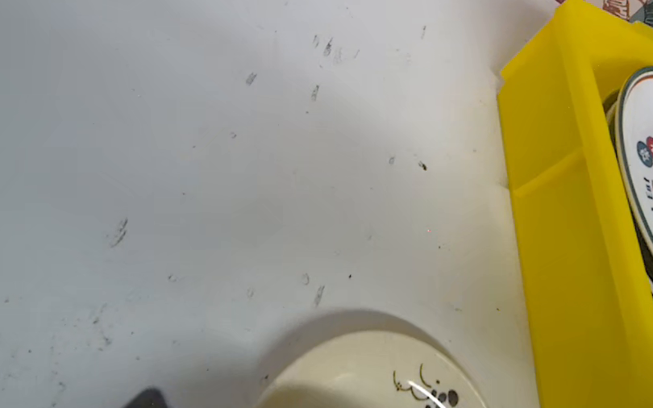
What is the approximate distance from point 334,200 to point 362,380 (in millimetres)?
91

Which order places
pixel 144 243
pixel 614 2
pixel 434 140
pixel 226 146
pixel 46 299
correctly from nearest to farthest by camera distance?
pixel 46 299, pixel 144 243, pixel 226 146, pixel 434 140, pixel 614 2

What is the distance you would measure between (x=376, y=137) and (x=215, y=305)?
0.136m

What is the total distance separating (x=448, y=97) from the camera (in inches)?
15.40

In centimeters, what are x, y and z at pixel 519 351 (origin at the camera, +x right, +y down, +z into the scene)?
(12.1, 8.4, 33.7)

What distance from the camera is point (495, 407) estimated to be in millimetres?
318

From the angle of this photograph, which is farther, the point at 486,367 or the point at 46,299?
the point at 486,367

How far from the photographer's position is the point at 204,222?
293 millimetres

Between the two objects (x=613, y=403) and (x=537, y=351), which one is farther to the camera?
(x=537, y=351)

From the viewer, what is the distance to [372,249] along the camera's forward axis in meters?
0.323

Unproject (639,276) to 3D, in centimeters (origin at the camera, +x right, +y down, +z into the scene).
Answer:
(15.9, 3.5, 25.9)

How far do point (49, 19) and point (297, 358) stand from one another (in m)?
0.202

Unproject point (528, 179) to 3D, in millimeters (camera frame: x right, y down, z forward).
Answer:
(139, -15, 357)

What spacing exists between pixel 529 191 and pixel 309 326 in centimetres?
16.6

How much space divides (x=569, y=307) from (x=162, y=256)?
21.9 cm

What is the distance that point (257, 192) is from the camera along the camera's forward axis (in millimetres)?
309

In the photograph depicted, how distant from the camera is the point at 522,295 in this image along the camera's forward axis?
0.353 m

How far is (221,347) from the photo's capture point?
277 mm

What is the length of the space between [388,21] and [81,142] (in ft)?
0.712

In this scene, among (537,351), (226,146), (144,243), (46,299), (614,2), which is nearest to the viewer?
(46,299)

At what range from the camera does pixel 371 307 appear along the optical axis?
0.311 metres

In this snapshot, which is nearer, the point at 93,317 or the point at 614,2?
the point at 93,317

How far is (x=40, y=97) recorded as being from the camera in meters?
0.285
